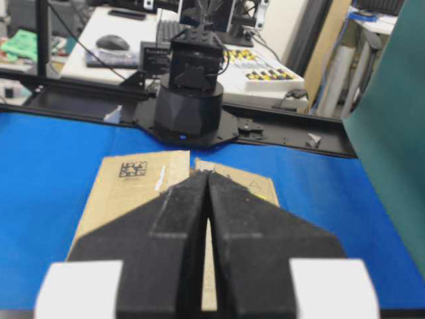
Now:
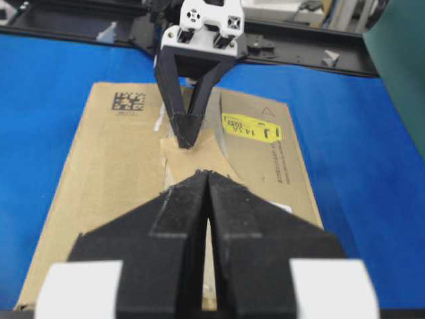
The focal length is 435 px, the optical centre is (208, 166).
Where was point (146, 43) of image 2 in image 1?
[148, 124]
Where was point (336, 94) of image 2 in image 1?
[318, 172]
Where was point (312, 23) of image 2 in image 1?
[299, 109]
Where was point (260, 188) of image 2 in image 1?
hidden
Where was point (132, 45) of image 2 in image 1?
[135, 126]
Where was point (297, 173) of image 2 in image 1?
hidden
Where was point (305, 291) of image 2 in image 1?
on the gripper
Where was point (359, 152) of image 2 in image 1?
[339, 224]
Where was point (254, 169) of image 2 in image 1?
hidden
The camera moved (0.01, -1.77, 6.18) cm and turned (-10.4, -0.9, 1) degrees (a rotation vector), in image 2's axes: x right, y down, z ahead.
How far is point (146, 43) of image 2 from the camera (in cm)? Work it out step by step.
In image 1: (148, 124)
Lens distortion: small
With the camera's turn undone = (148, 124) rotated by (10.4, 0.9, -1) degrees = (152, 43)
Shift in x = 152 - 146 = 6 px, too small to triangulate
Depth by eye ~ 72.6 cm
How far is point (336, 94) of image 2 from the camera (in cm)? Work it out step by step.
In image 1: (318, 172)
Lens distortion: small
With the camera's turn undone = (318, 172) rotated by (10.4, 0.9, -1) degrees = (326, 90)
Shift in x = 326 - 336 = -10 px
Pixels from centre = 326 - 208 = 118 px
Depth = (focal length * move right - pixels from centre * move ahead) / shift = (435 * 0.01 - 118 * 6.18) / (-10) = (4.35 - 729.24) / (-10) = -724.89 / (-10) = 72.5 cm
